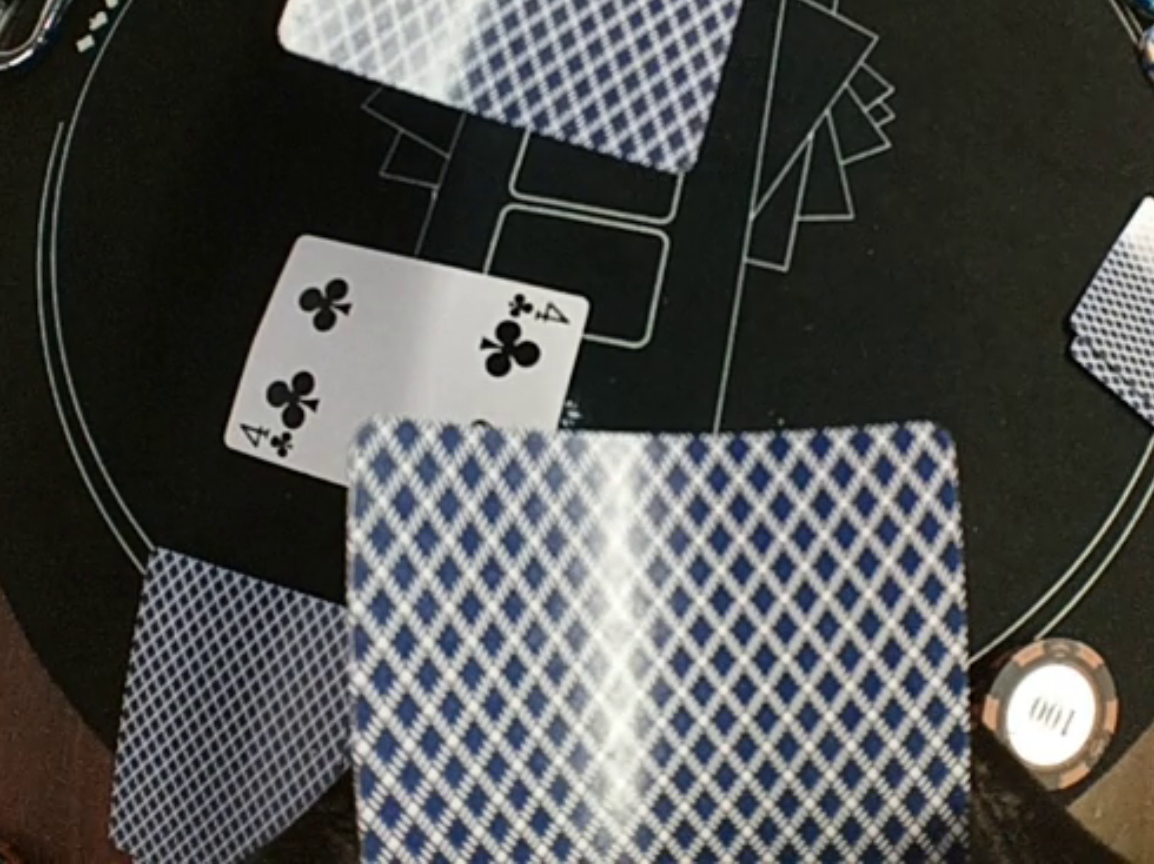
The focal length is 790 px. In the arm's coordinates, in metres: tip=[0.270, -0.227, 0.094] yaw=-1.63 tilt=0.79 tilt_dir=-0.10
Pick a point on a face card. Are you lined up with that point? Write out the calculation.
Face card: pixel (368, 333)
Spot straight below the gripper: (688, 733)
Error right in the picture: about -0.080 m
Error up in the picture: about 0.082 m
Picture right, in the arm's axes = (cos(yaw), sin(yaw)) = (cos(-1.63), sin(-1.63)) = (-0.059, -0.998)
Picture up, in the arm's axes = (-sin(yaw), cos(yaw)) = (0.998, -0.059)
Move = error right * picture right + error up * picture up = -0.080 * (-0.059, -0.998) + 0.082 * (0.998, -0.059) = (0.087, 0.075) m
Target = tip + move = (0.270, -0.227) + (0.087, 0.075) = (0.357, -0.152) m
Length of the move = sqrt(0.087^2 + 0.075^2) = 0.115 m
Lined up (within 0.02 m)? 0.115 >= 0.02, so no
